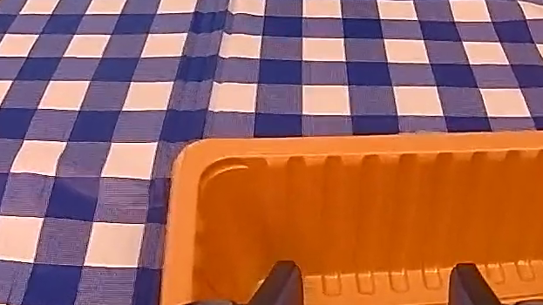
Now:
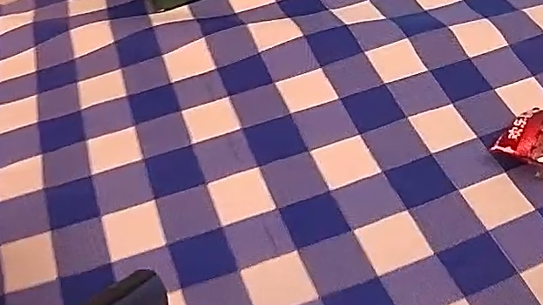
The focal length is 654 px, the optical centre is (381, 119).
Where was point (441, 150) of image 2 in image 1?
out of view
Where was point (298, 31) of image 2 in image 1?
out of view
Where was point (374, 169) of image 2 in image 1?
out of view
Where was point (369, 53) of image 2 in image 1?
out of view
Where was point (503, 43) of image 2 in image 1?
out of view
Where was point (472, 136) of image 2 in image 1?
out of view
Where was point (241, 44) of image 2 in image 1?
out of view
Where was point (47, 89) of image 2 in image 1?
out of view
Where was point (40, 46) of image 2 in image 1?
out of view
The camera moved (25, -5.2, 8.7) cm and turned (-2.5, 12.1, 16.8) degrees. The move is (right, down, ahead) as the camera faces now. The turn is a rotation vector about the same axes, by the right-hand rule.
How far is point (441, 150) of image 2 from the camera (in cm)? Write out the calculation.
Same point in image 1: out of view, so can't triangulate
Depth by eye ≈ 33.5 cm
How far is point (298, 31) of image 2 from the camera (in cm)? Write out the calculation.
Same point in image 1: out of view, so can't triangulate
Depth by eye ≈ 39.5 cm
